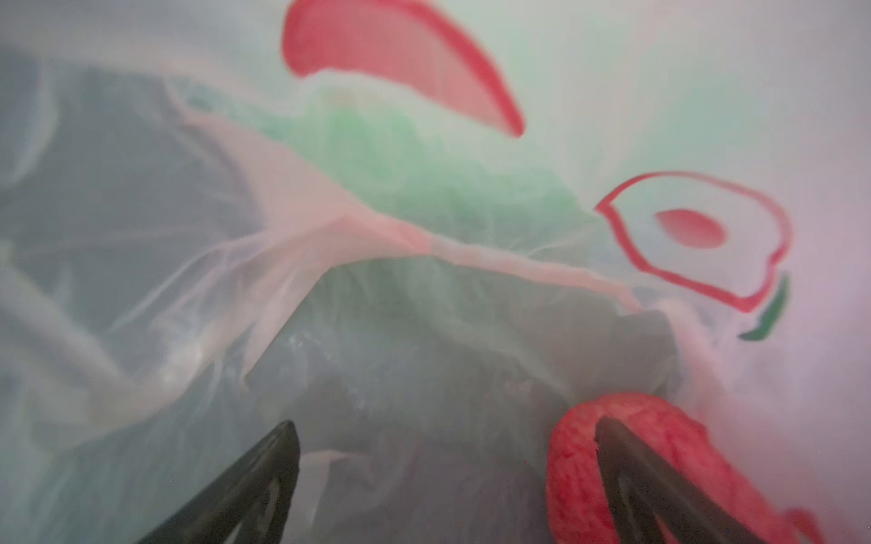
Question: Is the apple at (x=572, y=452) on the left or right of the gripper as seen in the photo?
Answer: right

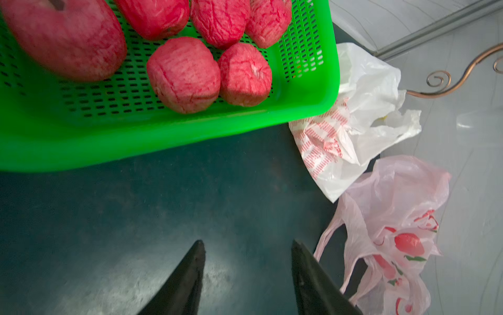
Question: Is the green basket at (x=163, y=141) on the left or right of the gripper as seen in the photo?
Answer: left

